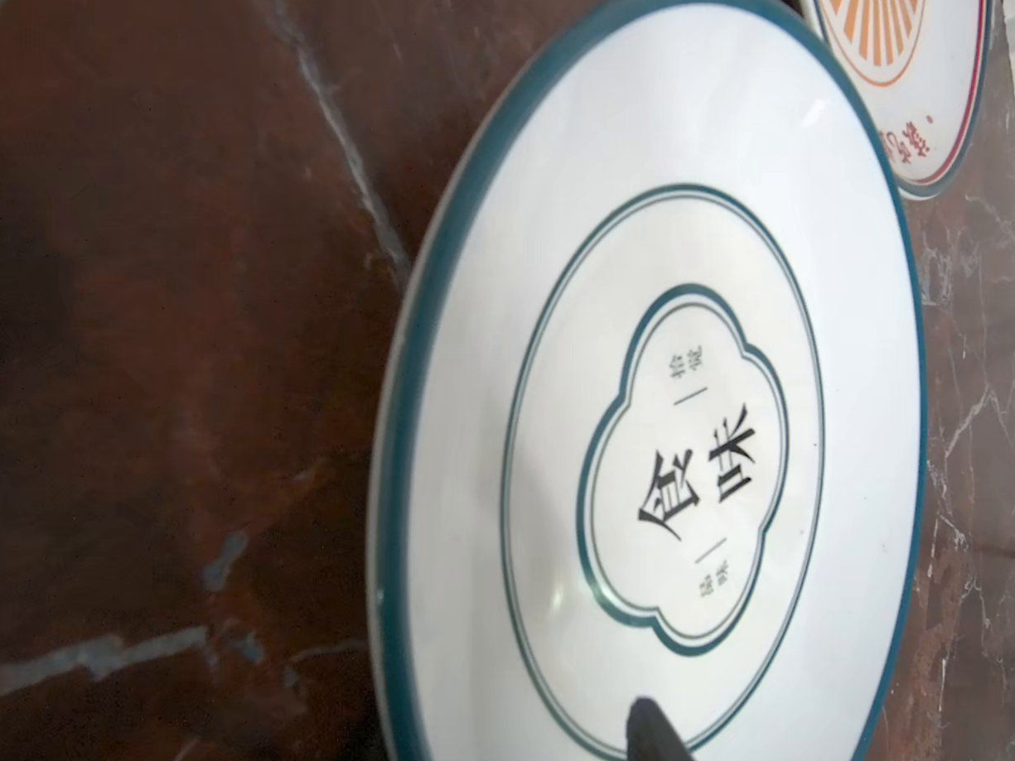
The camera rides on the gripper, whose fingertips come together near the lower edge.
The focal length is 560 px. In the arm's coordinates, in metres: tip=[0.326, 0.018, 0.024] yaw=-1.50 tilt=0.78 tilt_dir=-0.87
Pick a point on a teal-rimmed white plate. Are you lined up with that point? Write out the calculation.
Teal-rimmed white plate: pixel (652, 442)
Spot straight below the gripper: (503, 727)
Gap right in the image ~ 0.050 m
Gap up in the image ~ 0.043 m
Image right, in the arm's axes = (cos(yaw), sin(yaw)) = (cos(-1.50), sin(-1.50)) = (0.071, -0.997)
Image up, in the arm's axes = (-sin(yaw), cos(yaw)) = (0.997, 0.071)
Move = gap right * image right + gap up * image up = 0.050 * (0.071, -0.997) + 0.043 * (0.997, 0.071) = (0.046, -0.047) m
Target = tip + move = (0.326, 0.018) + (0.046, -0.047) = (0.372, -0.029) m
Length of the move = sqrt(0.046**2 + (-0.047)**2) = 0.066 m
Lined up (within 0.02 m)? 0.066 >= 0.02, so no
